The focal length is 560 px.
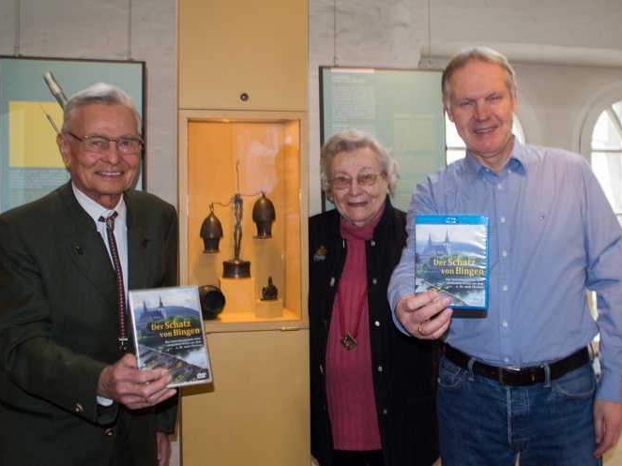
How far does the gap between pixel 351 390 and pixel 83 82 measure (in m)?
2.28

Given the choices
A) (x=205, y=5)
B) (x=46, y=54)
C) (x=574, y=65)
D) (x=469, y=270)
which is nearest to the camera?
(x=469, y=270)

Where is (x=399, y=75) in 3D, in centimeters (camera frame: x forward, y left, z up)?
(360, -57, 101)

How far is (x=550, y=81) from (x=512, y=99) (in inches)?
110

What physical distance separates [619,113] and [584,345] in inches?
137

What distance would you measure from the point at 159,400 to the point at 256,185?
1.46 meters

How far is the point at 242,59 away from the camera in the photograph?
2.63m

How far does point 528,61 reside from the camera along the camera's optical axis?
4422 mm

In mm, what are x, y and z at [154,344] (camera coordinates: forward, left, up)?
(1760, 493, -351)

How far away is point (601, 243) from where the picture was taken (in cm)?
204

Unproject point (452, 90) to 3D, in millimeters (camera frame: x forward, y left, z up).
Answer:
(2138, -540, 544)

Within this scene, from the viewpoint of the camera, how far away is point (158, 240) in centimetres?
218

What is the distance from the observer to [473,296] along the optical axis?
68.4 inches

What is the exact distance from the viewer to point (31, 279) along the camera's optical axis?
1.82 m

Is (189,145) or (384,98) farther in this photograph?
(384,98)

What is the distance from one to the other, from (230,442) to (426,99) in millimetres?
2390

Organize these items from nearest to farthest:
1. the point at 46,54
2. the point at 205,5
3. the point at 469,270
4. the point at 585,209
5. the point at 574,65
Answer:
the point at 469,270 → the point at 585,209 → the point at 205,5 → the point at 46,54 → the point at 574,65

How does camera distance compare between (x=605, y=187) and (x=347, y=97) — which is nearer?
(x=347, y=97)

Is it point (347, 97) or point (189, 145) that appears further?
point (347, 97)

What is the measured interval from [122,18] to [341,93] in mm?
1389

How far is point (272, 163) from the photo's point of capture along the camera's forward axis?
293 cm

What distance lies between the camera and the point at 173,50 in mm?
3385

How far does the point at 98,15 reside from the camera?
330 cm
